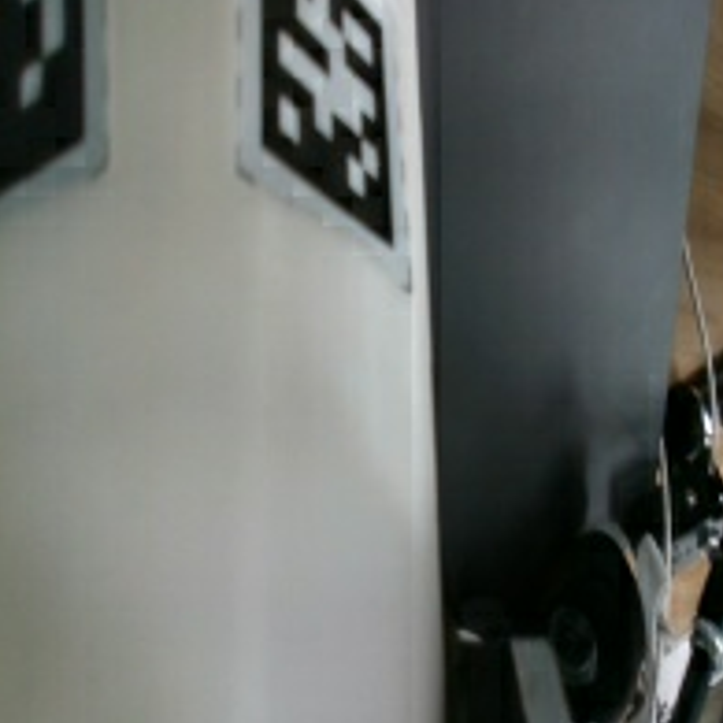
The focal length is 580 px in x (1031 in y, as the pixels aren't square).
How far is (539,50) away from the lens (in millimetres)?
304

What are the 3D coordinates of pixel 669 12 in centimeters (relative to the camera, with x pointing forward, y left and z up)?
(31.5, -16.8, 10.7)

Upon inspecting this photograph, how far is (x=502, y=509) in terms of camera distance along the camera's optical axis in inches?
19.72

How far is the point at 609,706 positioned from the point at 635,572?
0.070 m

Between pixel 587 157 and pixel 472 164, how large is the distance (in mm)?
76

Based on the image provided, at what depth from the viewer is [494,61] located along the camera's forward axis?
30.1cm

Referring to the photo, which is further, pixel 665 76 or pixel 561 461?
pixel 561 461

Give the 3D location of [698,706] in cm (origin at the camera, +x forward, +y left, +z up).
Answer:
(51.2, -30.2, -17.4)

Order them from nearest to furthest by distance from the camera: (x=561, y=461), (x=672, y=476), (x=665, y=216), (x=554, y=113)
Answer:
(x=554, y=113), (x=665, y=216), (x=561, y=461), (x=672, y=476)

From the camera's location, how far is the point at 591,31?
0.307 m

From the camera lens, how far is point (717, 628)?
19.81 inches

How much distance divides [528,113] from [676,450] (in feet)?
1.167

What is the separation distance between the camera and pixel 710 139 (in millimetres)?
1716

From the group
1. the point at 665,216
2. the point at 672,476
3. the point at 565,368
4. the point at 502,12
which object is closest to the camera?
the point at 502,12

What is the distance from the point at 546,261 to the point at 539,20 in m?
0.106

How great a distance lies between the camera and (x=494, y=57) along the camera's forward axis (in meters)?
0.300

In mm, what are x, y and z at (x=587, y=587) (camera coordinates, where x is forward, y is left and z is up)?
(552, -217, -122)

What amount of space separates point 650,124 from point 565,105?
2.54 inches

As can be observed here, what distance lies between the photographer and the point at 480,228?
1.148 ft

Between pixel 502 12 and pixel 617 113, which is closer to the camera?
pixel 502 12

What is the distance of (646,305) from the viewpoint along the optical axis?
1.406ft

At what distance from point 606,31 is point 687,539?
1.166 ft

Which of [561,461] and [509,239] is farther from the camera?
[561,461]
